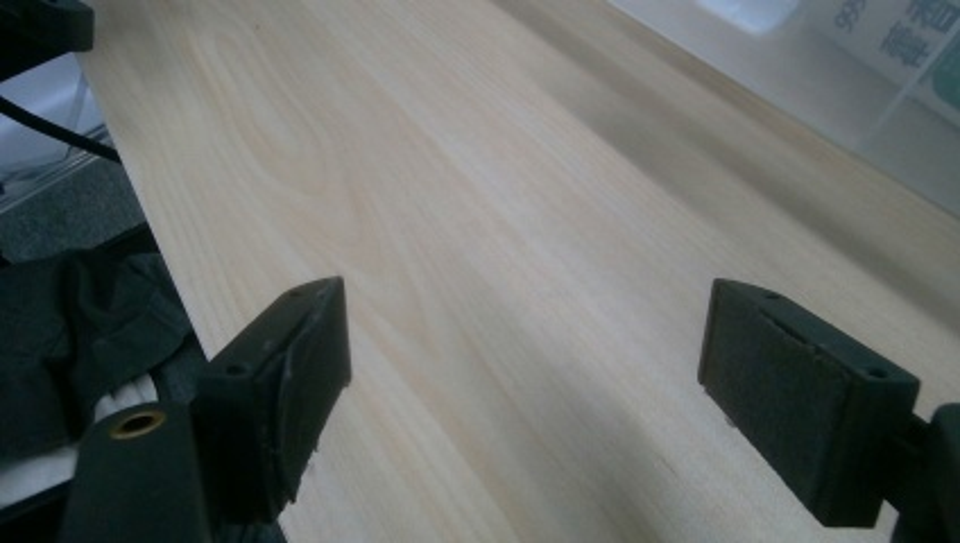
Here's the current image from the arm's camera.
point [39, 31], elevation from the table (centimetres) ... 4.1
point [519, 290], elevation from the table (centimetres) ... 0.0
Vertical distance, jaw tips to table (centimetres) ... 4.4
